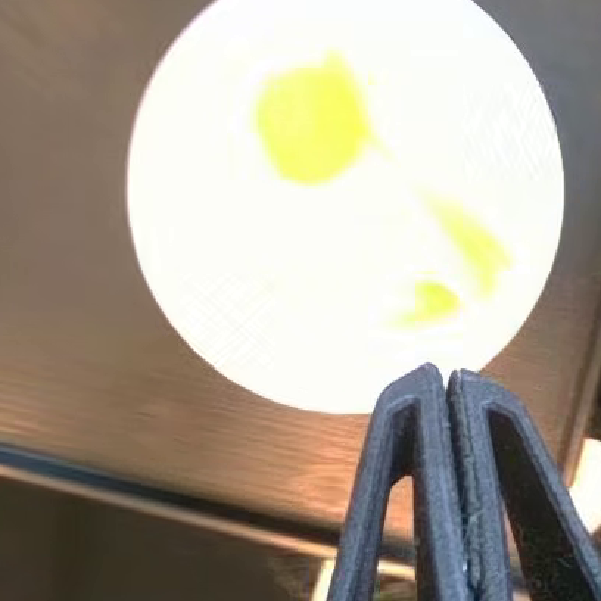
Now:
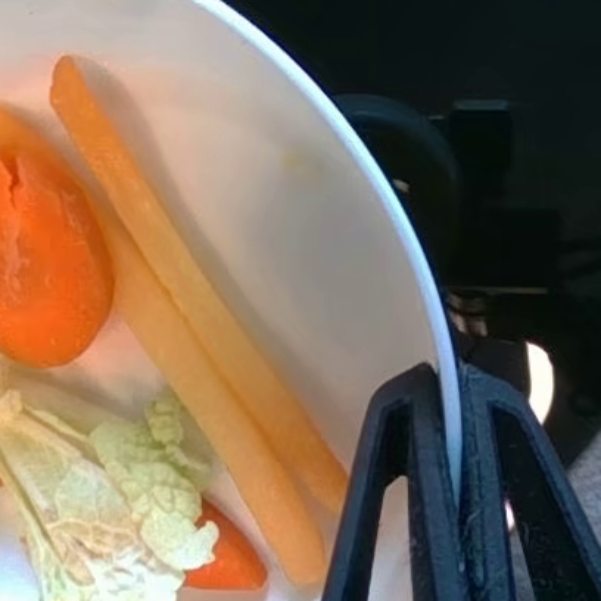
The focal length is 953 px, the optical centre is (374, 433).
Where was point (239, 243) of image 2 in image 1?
out of view
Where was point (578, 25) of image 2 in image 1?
out of view
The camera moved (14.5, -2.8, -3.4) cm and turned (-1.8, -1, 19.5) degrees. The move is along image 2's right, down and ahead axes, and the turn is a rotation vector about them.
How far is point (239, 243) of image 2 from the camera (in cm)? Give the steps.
In image 1: out of view, so can't triangulate
Depth: about 15.1 cm
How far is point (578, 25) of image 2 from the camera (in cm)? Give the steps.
In image 1: out of view, so can't triangulate
Depth: about 29.3 cm
